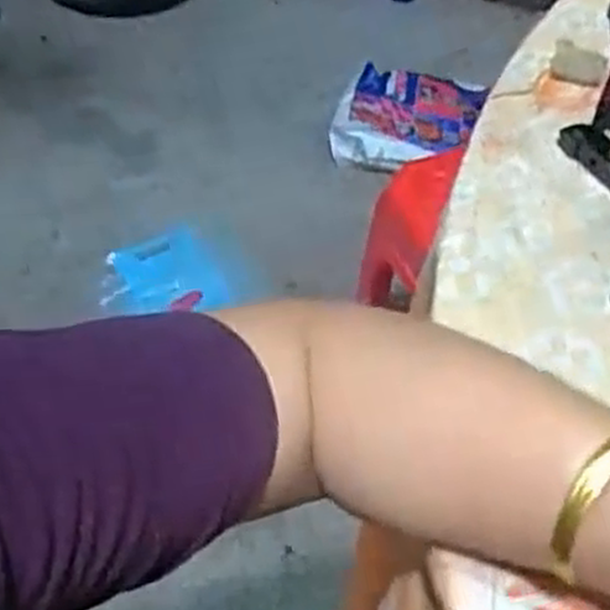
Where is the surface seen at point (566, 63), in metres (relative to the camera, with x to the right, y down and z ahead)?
(0.149, -0.138, 0.522)

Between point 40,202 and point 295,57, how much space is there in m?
0.607

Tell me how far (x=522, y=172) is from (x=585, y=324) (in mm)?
103

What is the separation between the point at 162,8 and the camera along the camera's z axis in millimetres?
1728

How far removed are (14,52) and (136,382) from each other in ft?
4.900

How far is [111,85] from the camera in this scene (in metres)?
1.720

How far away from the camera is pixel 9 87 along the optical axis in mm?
1692

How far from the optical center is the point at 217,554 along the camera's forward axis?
115.1cm

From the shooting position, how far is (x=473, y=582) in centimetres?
33.6

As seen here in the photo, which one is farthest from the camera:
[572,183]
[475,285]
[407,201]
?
[407,201]

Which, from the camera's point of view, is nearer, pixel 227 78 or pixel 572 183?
pixel 572 183

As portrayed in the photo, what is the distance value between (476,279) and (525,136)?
0.358 feet

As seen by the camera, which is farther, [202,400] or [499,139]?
[499,139]

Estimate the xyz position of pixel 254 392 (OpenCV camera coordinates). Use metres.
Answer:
(-0.018, 0.031, 0.329)

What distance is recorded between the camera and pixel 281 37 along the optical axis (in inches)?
70.61

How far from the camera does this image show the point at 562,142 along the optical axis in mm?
481

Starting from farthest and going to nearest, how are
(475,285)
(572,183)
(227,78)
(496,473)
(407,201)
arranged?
1. (227,78)
2. (407,201)
3. (572,183)
4. (475,285)
5. (496,473)

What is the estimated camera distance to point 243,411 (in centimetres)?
32.7

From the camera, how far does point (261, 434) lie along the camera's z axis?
32.5 cm

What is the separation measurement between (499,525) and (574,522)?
0.118ft

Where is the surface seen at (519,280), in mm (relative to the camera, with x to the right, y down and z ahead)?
(99, -12, 429)

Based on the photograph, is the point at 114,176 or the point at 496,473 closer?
the point at 496,473

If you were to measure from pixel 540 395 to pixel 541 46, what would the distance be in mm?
292
